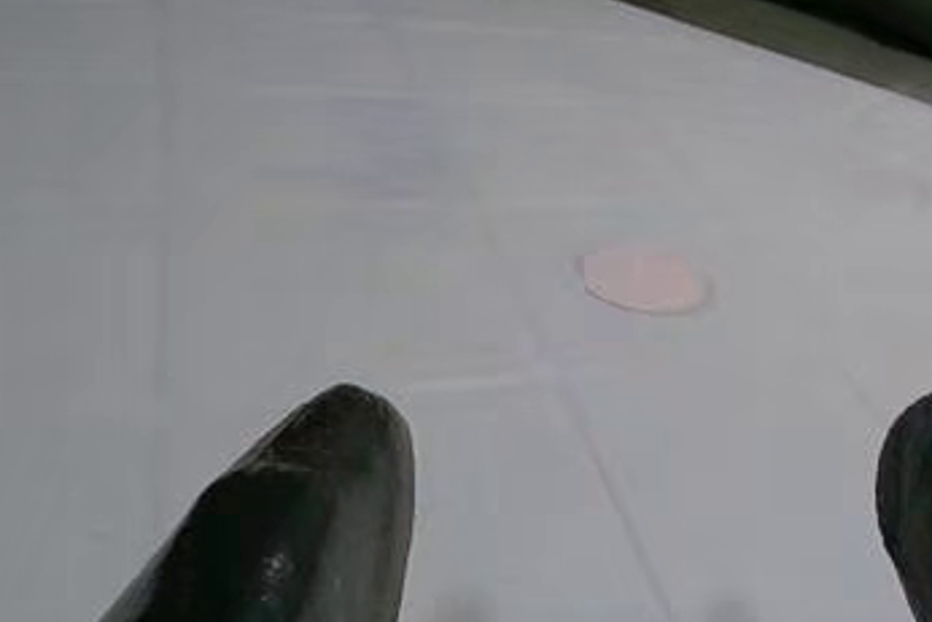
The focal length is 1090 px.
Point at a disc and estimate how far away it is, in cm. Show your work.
Position in the image: (645, 278)
Opposite edges: (581, 274), (710, 287)
Size in pixels = sqrt((710 - 581)^2 + (287 - 274)^2) = 130 px
Actual size ≈ 4.8 cm
Distance from the camera = focal length * actual size / size in pixels = 1090 * 4.8 / 130 = 40.2 cm
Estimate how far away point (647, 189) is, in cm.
46.5
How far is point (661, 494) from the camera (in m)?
0.281
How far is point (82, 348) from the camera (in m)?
0.276
